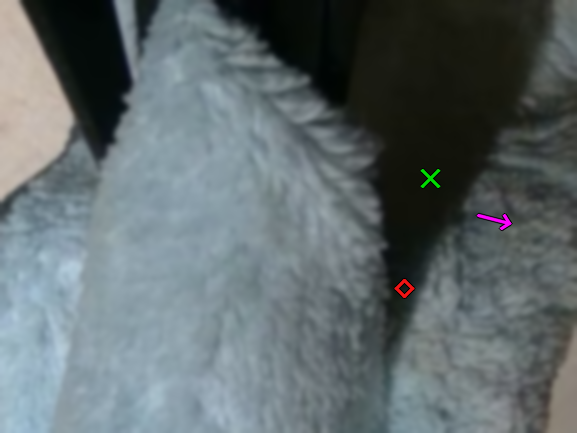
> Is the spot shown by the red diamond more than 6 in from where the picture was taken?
Nope
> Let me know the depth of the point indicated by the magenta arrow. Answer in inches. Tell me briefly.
Estimated at 5 in.
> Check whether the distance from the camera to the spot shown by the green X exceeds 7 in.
Nope
